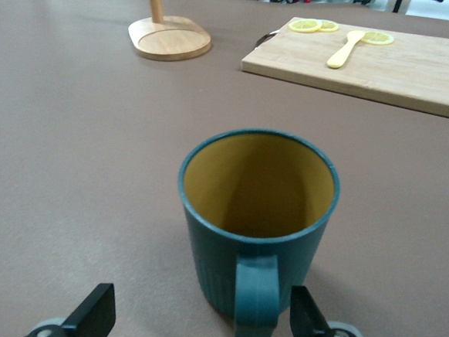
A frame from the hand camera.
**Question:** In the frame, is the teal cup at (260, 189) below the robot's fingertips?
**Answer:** no

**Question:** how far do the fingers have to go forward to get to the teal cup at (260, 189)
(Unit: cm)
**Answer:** 5.0 centimeters

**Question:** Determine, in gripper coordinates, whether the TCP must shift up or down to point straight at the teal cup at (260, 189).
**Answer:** up

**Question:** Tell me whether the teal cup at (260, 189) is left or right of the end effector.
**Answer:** right

